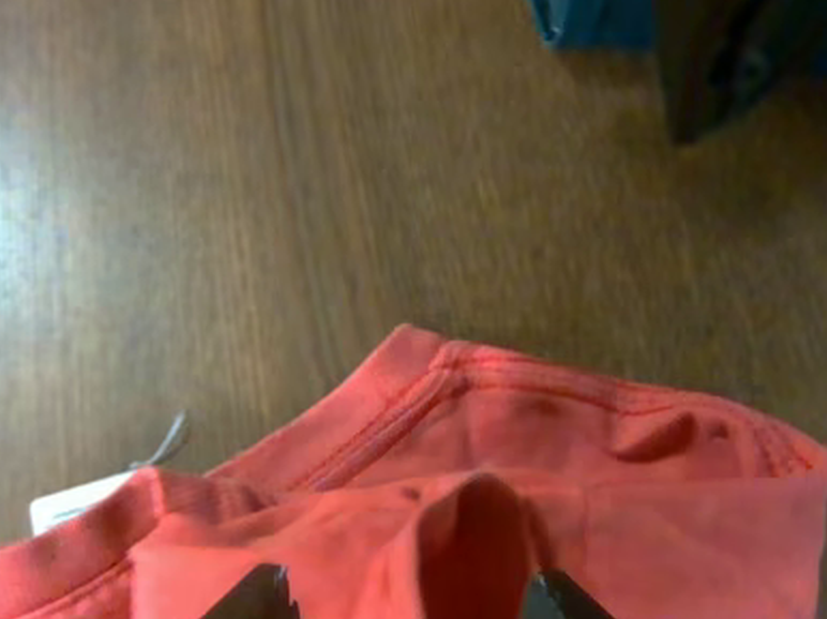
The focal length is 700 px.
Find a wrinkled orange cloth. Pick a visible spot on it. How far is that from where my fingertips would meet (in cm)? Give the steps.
Where the fingertips would meet: at (403, 602), depth ≈ 9.5 cm
Wrinkled orange cloth: at (590, 446), depth ≈ 17.6 cm
Forward = object depth − fingertip depth = 17.6 − 9.5 = 8.1 cm
Right of the fingertips ≈ 4.7 cm
Down from the fingertips ≈ -1.0 cm
Distance = √(forward² + right² + down²) = √(8.1² + 4.7² + (-1.0)²) = 9.4 cm
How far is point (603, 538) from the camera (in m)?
0.128
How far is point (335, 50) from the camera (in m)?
0.218
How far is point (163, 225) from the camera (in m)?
0.201
